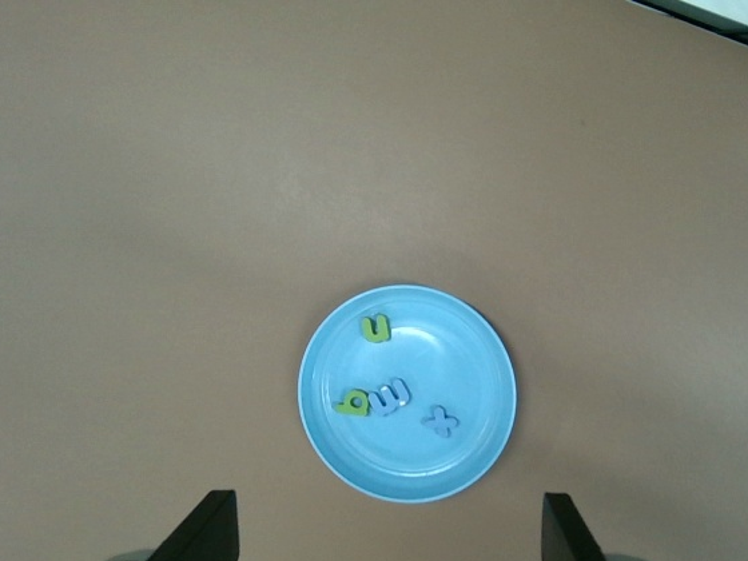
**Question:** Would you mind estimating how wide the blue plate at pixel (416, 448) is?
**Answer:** around 19.9 cm

